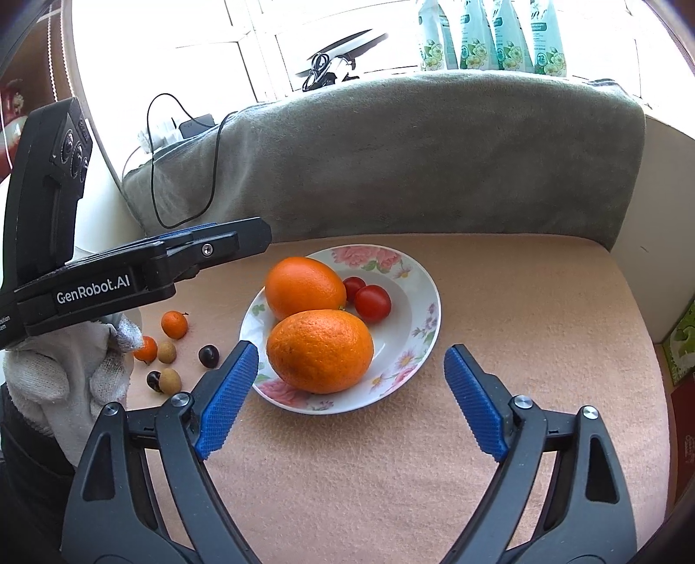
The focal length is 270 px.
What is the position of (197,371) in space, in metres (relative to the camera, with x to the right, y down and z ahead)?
(-0.164, 0.106, 0.244)

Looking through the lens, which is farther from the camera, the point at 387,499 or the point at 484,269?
the point at 484,269

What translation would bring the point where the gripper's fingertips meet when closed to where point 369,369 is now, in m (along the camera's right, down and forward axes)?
(0.014, 0.036, 0.064)

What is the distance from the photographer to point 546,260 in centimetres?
22.7

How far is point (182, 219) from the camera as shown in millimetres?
371

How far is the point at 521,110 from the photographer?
16.6cm

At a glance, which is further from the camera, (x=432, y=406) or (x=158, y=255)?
(x=432, y=406)

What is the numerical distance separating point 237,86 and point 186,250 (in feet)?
3.42

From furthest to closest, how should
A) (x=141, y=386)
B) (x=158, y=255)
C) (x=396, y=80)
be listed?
(x=141, y=386) → (x=396, y=80) → (x=158, y=255)

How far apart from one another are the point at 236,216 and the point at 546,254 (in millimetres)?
373

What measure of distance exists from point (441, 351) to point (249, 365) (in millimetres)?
154

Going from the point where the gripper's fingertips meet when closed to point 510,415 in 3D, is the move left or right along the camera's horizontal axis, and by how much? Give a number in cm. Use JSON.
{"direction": "right", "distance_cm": 4.9}

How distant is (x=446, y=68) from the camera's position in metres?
0.28

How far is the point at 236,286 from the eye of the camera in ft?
1.09

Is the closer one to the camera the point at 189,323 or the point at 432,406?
the point at 432,406

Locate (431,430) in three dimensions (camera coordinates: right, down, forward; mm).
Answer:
(57, 108, 156)

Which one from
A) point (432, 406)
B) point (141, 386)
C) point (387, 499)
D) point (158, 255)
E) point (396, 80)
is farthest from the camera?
point (141, 386)

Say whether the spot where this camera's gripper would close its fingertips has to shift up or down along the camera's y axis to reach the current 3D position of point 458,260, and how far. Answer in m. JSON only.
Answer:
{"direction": "up", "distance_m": 0.050}

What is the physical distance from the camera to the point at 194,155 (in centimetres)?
29.0

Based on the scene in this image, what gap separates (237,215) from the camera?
0.32 metres

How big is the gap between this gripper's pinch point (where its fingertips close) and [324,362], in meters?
0.03

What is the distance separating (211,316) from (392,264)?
0.23 meters

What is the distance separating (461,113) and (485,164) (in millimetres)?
55

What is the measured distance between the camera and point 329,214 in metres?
0.30

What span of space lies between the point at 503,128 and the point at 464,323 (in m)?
0.18

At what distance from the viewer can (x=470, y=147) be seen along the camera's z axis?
0.21 metres

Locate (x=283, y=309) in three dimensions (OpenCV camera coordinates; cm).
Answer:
(-5.5, 3.0, 21.9)
